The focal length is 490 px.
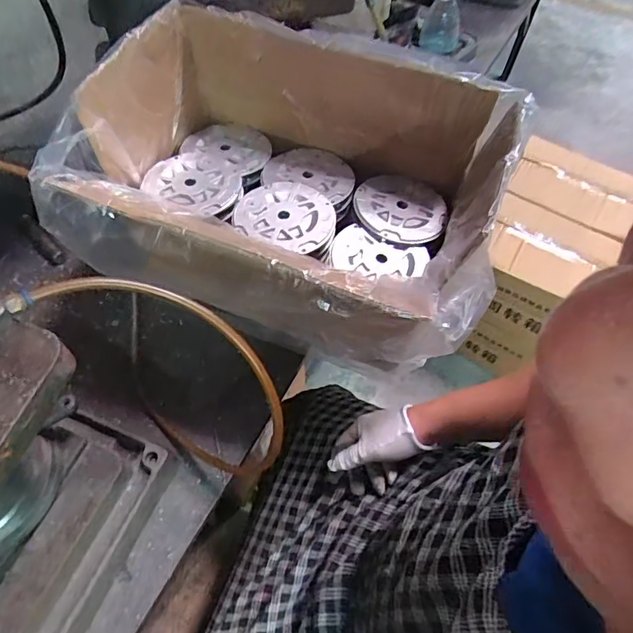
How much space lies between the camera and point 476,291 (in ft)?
1.66

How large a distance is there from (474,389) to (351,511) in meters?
0.21

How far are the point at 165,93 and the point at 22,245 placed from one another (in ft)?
1.29

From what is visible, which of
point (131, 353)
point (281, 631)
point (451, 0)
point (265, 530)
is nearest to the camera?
point (281, 631)

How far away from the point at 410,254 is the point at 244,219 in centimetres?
23.2

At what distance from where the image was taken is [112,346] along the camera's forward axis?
2.465 ft

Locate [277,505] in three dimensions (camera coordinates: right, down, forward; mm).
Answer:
(-55, 266, 693)

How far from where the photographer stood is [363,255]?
2.190 feet

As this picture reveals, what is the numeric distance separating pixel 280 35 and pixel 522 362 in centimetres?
105.3

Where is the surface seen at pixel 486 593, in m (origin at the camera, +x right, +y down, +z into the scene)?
(0.080, 0.130, 0.231)

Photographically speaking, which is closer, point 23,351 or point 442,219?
point 23,351

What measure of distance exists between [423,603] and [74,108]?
1.934 feet

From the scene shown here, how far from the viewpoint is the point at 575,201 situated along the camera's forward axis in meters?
1.24

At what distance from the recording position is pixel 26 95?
123.5 cm

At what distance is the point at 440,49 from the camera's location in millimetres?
1271

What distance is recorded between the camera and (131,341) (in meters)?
0.77

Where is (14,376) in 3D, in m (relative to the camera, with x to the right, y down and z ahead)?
(-0.247, 0.049, 0.402)

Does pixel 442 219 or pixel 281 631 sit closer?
pixel 281 631

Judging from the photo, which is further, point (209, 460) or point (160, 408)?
point (160, 408)

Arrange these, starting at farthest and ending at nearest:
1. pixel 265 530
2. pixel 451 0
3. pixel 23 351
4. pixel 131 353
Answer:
1. pixel 451 0
2. pixel 131 353
3. pixel 265 530
4. pixel 23 351

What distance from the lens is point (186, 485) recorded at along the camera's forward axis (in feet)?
2.19

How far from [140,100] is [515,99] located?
48.3 cm

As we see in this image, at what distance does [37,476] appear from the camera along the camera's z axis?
0.58m
